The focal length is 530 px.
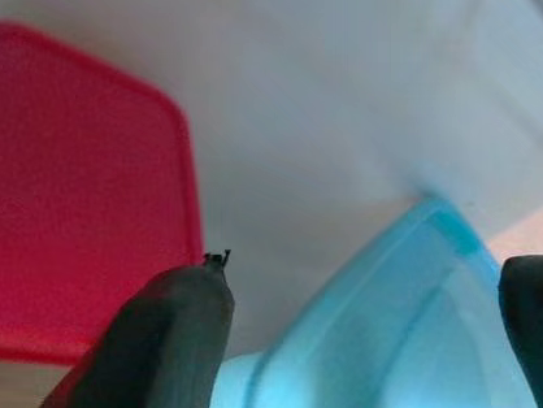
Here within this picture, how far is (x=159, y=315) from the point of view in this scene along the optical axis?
0.249 feet

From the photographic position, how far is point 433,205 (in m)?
0.24

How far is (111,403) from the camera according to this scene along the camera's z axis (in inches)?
2.47

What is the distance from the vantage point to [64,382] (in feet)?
0.23
